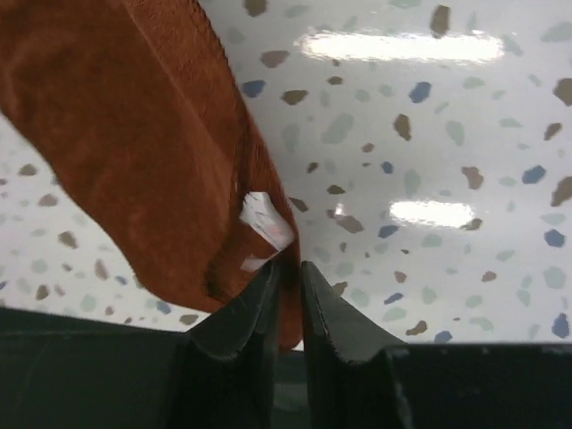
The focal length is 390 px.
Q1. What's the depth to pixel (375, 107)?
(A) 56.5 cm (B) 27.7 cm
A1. B

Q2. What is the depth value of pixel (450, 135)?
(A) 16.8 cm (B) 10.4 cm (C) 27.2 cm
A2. C

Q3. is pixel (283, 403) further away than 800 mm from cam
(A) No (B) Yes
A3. A

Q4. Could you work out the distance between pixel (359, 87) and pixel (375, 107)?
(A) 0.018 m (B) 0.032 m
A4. A

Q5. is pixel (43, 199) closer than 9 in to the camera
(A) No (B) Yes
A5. A

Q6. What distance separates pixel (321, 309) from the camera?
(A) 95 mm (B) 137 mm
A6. A

